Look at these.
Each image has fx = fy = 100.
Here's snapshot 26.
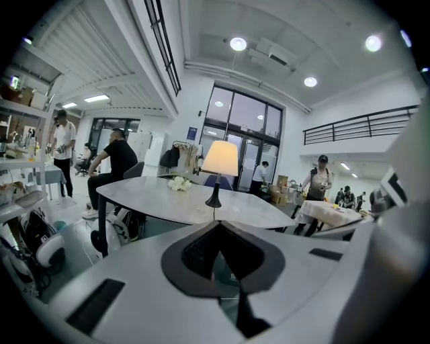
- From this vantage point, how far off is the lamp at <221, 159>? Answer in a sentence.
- The lamp at <221, 159> is at a depth of 0.50 meters.
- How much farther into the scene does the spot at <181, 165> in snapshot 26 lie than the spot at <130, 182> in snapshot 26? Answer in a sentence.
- Subtracting the depth of the spot at <130, 182> in snapshot 26 from that of the spot at <181, 165> in snapshot 26 gives 2.67 meters.
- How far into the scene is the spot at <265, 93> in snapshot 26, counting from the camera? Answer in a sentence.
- Along the camera's viewing axis, the spot at <265, 93> in snapshot 26 is 3.61 meters out.
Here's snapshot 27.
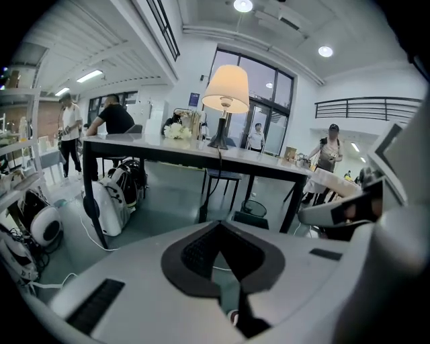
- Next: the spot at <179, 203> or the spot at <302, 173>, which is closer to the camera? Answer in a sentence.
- The nearer to the camera, of the spot at <179, 203> and the spot at <302, 173>, is the spot at <302, 173>.
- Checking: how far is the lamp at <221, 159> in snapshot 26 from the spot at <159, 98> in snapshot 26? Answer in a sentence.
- The distance from the lamp at <221, 159> in snapshot 26 to the spot at <159, 98> in snapshot 26 is 2.73 meters.
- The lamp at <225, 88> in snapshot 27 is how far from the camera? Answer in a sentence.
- The lamp at <225, 88> in snapshot 27 lies at roughly 0.31 meters from the camera.
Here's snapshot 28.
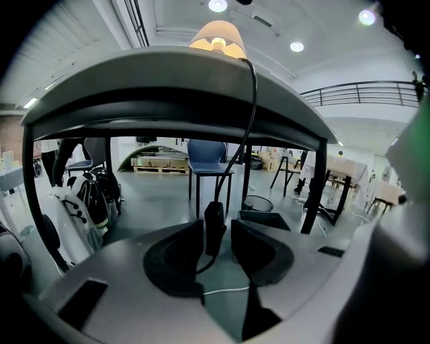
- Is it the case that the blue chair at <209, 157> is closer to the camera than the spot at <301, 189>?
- yes
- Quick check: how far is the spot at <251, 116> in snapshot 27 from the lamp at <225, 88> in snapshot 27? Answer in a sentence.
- The actual distance between the spot at <251, 116> in snapshot 27 and the lamp at <225, 88> in snapshot 27 is close to 3.76 meters.
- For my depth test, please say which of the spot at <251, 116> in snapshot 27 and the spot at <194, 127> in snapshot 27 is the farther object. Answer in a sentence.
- Between the spot at <194, 127> in snapshot 27 and the spot at <251, 116> in snapshot 27, the one that lies farther from the camera is the spot at <251, 116> in snapshot 27.
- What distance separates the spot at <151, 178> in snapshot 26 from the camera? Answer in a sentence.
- From the lens, the spot at <151, 178> in snapshot 26 is about 0.86 meters away.
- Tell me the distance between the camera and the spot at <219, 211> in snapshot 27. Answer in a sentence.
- In camera coordinates, the spot at <219, 211> in snapshot 27 has a depth of 1.12 meters.
